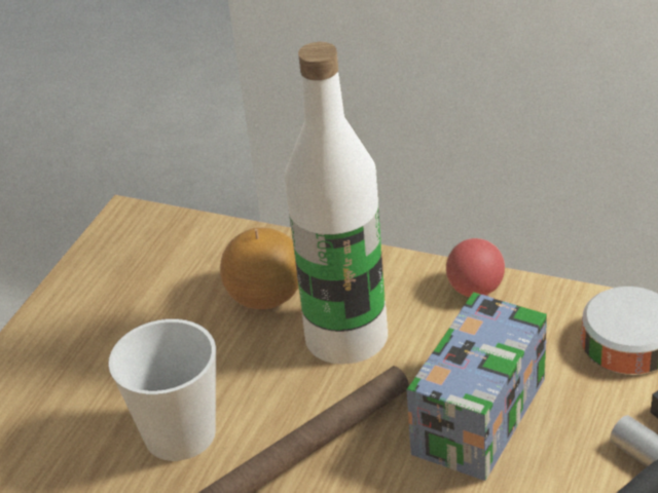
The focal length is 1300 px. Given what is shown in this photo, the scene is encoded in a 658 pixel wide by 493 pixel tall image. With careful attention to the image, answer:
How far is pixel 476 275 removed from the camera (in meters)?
1.184

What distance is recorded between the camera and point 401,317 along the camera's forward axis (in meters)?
1.207

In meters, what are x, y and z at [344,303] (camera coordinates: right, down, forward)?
(0.014, 0.049, 1.120)

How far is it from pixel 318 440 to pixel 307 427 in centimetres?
1.3

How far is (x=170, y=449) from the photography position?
1081mm

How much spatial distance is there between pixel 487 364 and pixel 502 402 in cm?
3.3

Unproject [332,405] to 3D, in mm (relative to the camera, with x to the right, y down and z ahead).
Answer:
(3, 134, 1096)

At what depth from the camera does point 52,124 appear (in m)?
2.656

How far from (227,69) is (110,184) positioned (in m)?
0.438

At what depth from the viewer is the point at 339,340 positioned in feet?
3.766

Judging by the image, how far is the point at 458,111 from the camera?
156.5 centimetres

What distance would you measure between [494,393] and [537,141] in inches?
23.54

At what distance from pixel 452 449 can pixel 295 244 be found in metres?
0.218

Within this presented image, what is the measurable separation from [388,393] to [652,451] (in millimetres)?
225

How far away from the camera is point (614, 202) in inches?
61.44

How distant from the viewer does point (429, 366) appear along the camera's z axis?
1.044 m

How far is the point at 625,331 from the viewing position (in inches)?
44.01

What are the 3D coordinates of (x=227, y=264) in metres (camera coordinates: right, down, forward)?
(-0.093, 0.017, 1.198)
